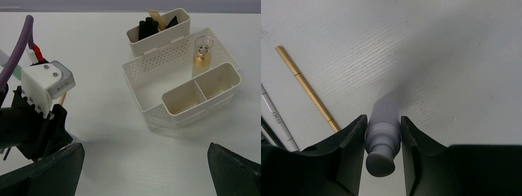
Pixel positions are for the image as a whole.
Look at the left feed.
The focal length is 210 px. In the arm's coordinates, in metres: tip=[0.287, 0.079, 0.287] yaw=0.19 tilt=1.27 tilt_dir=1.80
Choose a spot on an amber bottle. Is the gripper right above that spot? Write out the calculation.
Amber bottle: pixel (203, 51)
Where the gripper would land: (167, 187)
Gap right in the image ≈ 0.087 m
Gap up in the image ≈ 0.238 m
Image right, in the arm's axes = (cos(yaw), sin(yaw)) = (cos(0.19), sin(0.19)) = (0.982, 0.189)
Image up, in the arm's axes = (-sin(yaw), cos(yaw)) = (-0.189, 0.982)
Move = gap right × image right + gap up × image up = 0.087 × (0.982, 0.189) + 0.238 × (-0.189, 0.982) = (0.040, 0.250) m
New position = tip + move = (0.287, 0.079) + (0.040, 0.250) = (0.327, 0.329) m
Distance to move = √(0.040² + 0.250²) = 0.253 m
Lined up (within 0.02 m)? 0.253 ≥ 0.02, so no
